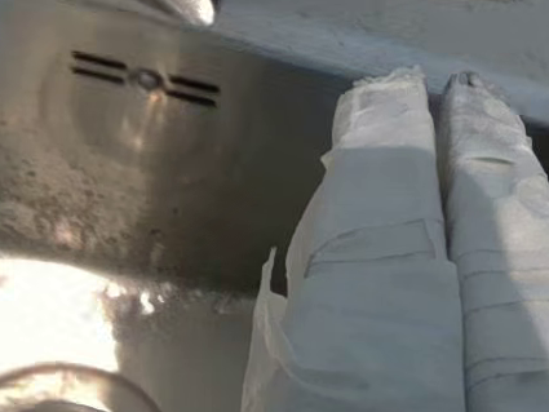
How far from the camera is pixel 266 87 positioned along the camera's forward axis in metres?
0.287

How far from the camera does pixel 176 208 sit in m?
0.378

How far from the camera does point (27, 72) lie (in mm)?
298

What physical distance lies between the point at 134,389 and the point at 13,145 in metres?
0.154

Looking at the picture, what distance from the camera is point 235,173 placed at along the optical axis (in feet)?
1.128

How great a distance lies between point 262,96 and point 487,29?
0.082 meters

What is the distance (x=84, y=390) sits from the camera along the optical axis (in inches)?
17.04

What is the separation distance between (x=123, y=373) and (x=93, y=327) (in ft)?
0.094

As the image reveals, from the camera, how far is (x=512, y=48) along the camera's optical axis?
0.279 metres

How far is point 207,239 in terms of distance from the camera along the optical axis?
0.406 metres

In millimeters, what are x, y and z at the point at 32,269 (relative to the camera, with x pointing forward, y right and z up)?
(446, -123, -32)

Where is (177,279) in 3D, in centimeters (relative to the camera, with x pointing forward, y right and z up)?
(45.4, -5.0, -3.9)

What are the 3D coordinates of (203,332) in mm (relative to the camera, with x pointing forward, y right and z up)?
(456, -37, -67)

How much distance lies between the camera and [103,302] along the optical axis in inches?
17.72

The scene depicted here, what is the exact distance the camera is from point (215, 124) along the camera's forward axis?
0.312 m
